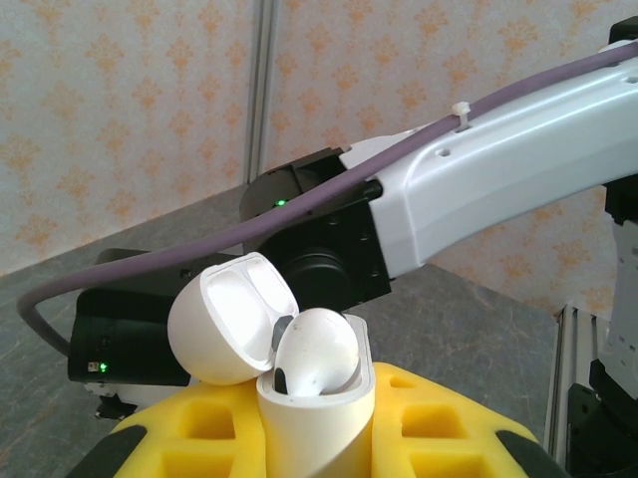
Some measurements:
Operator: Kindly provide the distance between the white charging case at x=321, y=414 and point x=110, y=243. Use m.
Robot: 0.690 metres
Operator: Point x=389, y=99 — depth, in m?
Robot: Maybe 0.747 metres.
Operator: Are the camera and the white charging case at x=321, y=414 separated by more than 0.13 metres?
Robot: No.
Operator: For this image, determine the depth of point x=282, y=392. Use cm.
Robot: The camera is 6.6 centimetres from point x=282, y=392.
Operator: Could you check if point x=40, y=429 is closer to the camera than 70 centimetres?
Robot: Yes.
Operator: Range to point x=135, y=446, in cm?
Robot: Depth: 6.3 centimetres.
